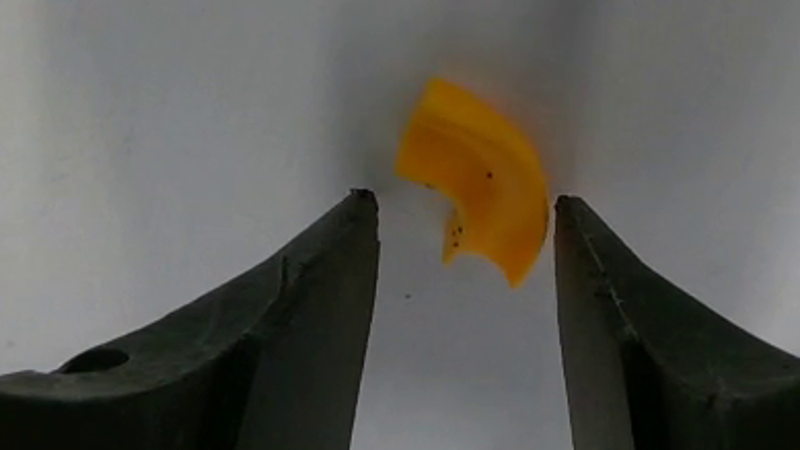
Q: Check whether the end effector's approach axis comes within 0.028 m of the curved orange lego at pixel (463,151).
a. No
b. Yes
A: b.
